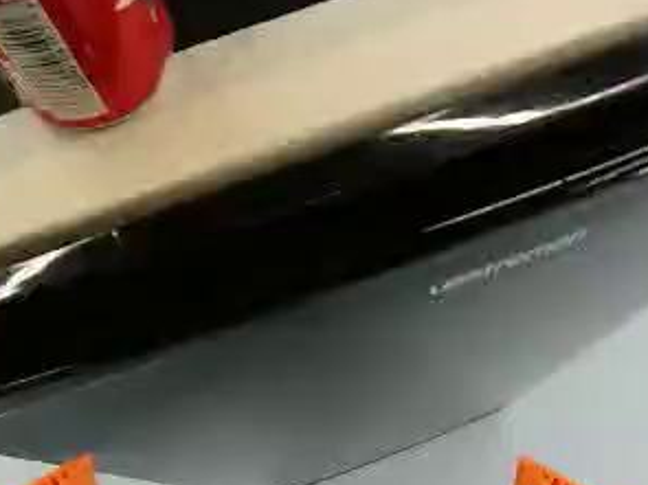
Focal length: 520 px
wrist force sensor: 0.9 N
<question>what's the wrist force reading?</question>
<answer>It reads 0.9 N</answer>
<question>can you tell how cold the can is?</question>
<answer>No, the photo can't show the can's temperature.</answer>
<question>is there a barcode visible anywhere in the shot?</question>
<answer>Yes, there's one at the top left.</answer>
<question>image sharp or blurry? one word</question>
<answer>Blurry</answer>
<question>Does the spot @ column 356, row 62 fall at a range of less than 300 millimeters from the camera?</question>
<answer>yes</answer>
